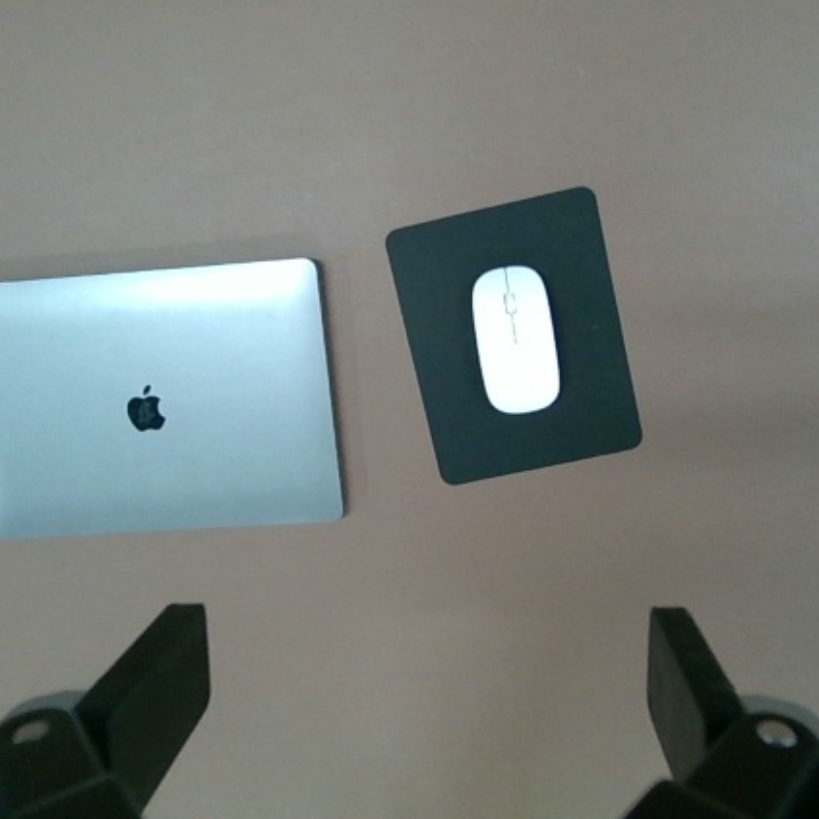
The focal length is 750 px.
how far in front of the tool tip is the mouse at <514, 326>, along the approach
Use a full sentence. Counting only the direction the gripper points, the mouse at <514, 326> is ahead of the jaw tips by 40.3 cm.
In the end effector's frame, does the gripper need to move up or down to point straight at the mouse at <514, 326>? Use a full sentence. In the gripper's frame, the vertical direction toward the mouse at <514, 326> is up.
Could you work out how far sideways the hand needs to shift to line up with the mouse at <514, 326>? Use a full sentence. The sideways correction needed to align the end effector with the mouse at <514, 326> is 3.9 cm right.
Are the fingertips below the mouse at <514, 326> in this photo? Yes.
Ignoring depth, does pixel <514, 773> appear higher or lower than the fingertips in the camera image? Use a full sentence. Pixel <514, 773> is lower in the camera image.
